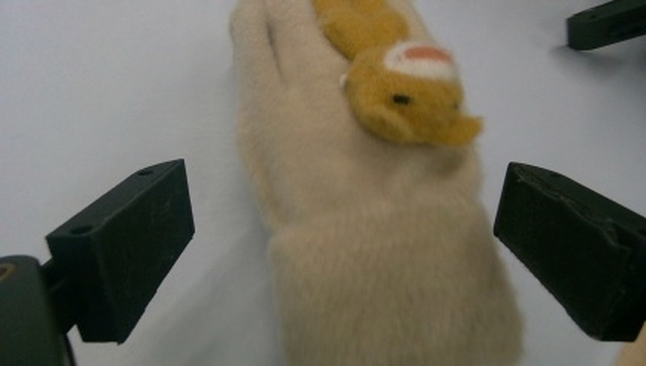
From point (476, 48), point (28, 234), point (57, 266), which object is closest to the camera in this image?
point (57, 266)

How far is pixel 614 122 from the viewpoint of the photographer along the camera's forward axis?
18.5 centimetres

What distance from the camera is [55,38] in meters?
0.166

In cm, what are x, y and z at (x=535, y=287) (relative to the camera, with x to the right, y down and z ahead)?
(9.4, 4.6, 14.5)

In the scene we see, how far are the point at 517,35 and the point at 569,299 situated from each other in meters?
0.186

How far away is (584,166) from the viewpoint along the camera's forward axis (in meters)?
0.173

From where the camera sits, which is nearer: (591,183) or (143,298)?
(143,298)

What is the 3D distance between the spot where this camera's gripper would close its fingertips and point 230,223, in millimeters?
61

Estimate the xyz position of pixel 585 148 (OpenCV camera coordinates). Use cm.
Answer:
(14.2, -1.9, 17.7)

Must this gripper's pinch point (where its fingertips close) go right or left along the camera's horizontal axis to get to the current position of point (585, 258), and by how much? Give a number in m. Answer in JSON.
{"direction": "right", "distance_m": 0.041}

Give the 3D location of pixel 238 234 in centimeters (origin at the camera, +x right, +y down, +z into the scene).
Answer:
(-3.6, 2.2, 14.2)

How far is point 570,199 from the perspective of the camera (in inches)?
2.68

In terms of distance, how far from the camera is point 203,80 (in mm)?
167

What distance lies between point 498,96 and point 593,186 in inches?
2.61

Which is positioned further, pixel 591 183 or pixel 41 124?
pixel 591 183

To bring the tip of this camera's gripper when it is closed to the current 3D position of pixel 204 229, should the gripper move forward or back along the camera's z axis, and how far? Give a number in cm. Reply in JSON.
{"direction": "forward", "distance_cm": 2.9}

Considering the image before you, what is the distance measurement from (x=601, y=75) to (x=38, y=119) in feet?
0.989

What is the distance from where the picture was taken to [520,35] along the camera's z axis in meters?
0.199

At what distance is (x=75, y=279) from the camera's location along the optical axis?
0.058 metres

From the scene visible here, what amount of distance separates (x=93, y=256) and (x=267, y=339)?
88mm

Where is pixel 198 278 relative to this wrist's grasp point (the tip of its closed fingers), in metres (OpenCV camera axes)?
(-0.060, 0.037, 0.022)

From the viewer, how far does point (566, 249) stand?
0.068 meters

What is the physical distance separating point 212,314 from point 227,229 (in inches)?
1.35

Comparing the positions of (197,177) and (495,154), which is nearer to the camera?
(197,177)

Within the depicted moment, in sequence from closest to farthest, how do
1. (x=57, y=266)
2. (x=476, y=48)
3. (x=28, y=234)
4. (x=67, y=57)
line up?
(x=57, y=266) → (x=28, y=234) → (x=67, y=57) → (x=476, y=48)

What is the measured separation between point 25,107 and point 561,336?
10.20 inches

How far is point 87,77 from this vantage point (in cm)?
16.0
